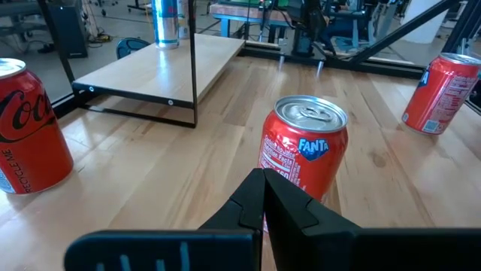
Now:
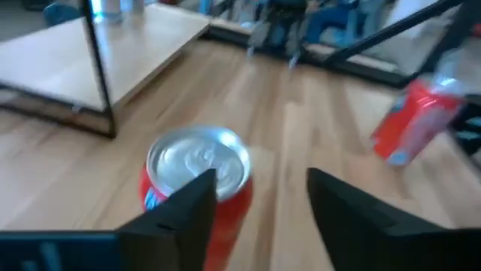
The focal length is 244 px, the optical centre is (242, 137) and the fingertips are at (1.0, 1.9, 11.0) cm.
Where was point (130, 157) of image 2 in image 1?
[210, 139]
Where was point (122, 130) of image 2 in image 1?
[199, 122]
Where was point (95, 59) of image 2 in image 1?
[191, 61]
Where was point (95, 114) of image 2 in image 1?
[184, 106]
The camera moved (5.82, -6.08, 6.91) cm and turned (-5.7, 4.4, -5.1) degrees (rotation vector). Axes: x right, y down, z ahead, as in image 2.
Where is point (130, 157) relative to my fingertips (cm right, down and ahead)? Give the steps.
Match in image 1: (210, 139)
Lens distortion: small
Corrected for the turn = (210, 139) rotated by (5.7, -4.4, 5.1) degrees = (192, 111)
Parallax in x = 192 - 130 = 62 px
Pixels from centre = 192 - 242 = -50 px
Depth = (focal length · move right - pixels from centre · move ahead) / parallax = (244 · 5.82 - (-50) · 6.91) / 62 = (1420.08 - (-345.5)) / 62 = 1765.58 / 62 = 28.5 cm
Right of the camera = (x - centre x) · depth / focal length = (130 - 242) · 28.5 / 244 = -13.1 cm
Down from the camera = (y - centre y) · depth / focal length = (157 - 137) · 28.5 / 244 = 2.3 cm
Offset = (right, down, depth) - fingertips = (-13.1, 2.3, 28.5) - (1.0, 1.9, 11.0) = (-14.1, 0.4, 17.5) cm
Would the fingertips close on that exact spot? no
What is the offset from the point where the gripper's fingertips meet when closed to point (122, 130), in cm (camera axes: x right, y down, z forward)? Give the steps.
Match in image 1: (199, 122)
Lens distortion: small
Corrected for the turn = (199, 122) rotated by (5.7, -4.4, 5.1) degrees = (181, 92)
Parallax in x = 181 - 122 = 59 px
Pixels from centre = 181 - 242 = -61 px
Depth = (focal length · move right - pixels from centre · move ahead) / parallax = (244 · 5.82 - (-61) · 6.91) / 59 = (1420.08 - (-421.51)) / 59 = 1841.59 / 59 = 31.2 cm
Right of the camera = (x - centre x) · depth / focal length = (122 - 242) · 31.2 / 244 = -15.3 cm
Down from the camera = (y - centre y) · depth / focal length = (130 - 137) · 31.2 / 244 = -0.9 cm
Offset = (right, down, depth) - fingertips = (-15.3, -0.9, 31.2) - (1.0, 1.9, 11.0) = (-16.3, -2.8, 20.2) cm
Would the fingertips close on that exact spot? no
